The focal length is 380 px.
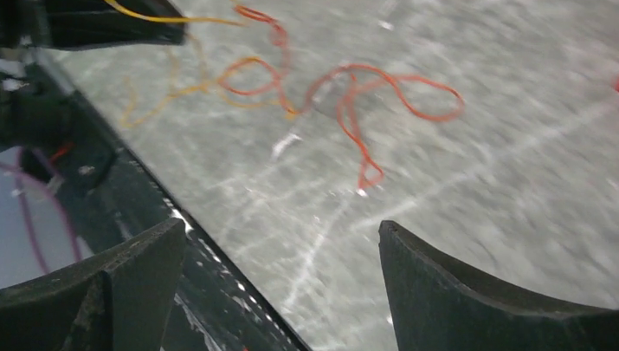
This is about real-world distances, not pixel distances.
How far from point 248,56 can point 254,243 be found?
18.2 cm

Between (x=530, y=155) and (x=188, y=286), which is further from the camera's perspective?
(x=188, y=286)

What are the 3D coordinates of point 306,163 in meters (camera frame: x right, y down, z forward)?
(-0.003, -0.011, 0.340)

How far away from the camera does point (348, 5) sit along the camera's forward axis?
0.334 metres

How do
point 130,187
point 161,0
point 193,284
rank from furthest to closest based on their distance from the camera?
1. point 130,187
2. point 193,284
3. point 161,0

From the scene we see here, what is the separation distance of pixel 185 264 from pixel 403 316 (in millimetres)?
314

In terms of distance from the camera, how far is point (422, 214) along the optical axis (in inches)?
11.87

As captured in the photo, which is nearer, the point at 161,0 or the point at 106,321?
the point at 106,321

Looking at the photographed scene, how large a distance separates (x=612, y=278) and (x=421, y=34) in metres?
0.222

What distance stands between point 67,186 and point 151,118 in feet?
0.489

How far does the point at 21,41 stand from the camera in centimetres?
19.0

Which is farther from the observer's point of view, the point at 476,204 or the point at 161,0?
the point at 476,204

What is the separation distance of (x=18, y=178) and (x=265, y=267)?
38.0 cm

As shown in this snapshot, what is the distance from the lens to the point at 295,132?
34.6 cm

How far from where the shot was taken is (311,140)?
0.340m

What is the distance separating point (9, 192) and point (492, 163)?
22.85 inches

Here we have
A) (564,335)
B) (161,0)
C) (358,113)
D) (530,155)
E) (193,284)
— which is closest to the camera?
(564,335)

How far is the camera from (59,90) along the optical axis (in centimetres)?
46.1

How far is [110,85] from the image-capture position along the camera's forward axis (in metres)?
0.437

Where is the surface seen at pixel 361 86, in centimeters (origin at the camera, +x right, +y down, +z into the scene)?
(4.4, -7.7, 32.6)

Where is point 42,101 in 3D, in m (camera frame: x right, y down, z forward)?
(-0.306, -0.085, 0.417)

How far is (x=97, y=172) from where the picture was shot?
1.395 feet

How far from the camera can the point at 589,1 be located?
0.885 feet
